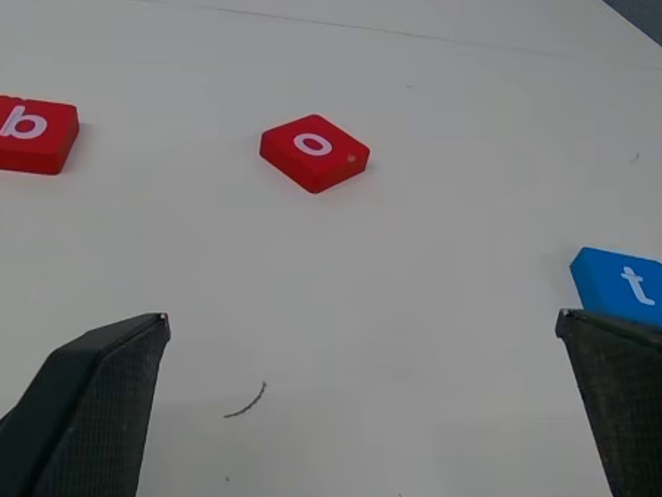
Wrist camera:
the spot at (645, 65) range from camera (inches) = 17.7
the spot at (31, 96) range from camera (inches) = 9.3
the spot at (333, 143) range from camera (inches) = 9.4
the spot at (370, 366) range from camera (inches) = 6.6
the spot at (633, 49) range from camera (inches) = 18.7
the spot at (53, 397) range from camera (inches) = 2.6
